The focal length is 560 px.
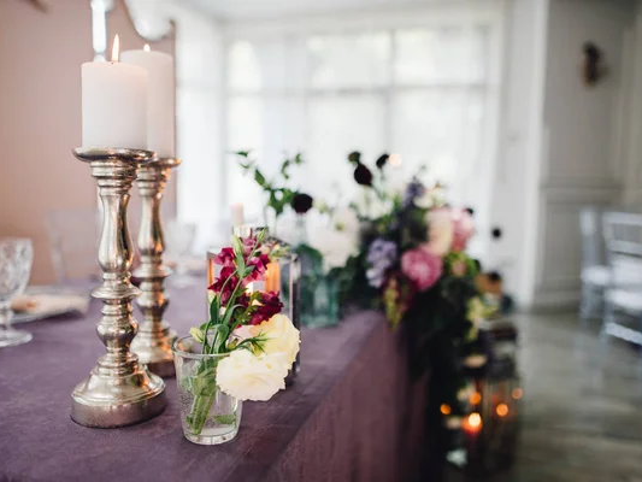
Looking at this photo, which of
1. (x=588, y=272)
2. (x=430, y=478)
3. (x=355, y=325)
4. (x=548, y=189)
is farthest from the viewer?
(x=548, y=189)

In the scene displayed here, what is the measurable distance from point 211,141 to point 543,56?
3.19 m

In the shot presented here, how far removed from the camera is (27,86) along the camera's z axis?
2.90 meters

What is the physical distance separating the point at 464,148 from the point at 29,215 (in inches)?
146

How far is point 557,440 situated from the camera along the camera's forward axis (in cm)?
223

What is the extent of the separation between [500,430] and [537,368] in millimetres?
1491

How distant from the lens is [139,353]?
0.77 metres

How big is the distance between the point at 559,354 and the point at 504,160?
2197mm

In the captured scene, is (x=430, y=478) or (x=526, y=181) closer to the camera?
(x=430, y=478)

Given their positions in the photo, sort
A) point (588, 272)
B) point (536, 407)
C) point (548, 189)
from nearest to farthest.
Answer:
point (536, 407), point (588, 272), point (548, 189)

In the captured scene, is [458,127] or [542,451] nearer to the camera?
[542,451]

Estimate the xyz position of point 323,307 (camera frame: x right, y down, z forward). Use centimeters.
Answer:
(0, 13, 112)

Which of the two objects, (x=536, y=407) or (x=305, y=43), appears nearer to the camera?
(x=536, y=407)

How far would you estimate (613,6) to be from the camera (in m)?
4.79

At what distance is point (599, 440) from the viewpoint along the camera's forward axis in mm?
2247

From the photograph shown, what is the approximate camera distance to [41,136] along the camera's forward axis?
9.86 feet

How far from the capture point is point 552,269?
4.85m

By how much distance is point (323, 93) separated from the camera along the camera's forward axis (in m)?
5.52

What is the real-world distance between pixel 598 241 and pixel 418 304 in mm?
3777

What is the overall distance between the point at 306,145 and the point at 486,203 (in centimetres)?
184

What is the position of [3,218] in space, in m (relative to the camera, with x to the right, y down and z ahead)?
(-1.62, -0.11, 2.85)

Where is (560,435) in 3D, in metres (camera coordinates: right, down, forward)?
(0.98, 0.79, 2.28)

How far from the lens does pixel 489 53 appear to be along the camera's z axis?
5107mm
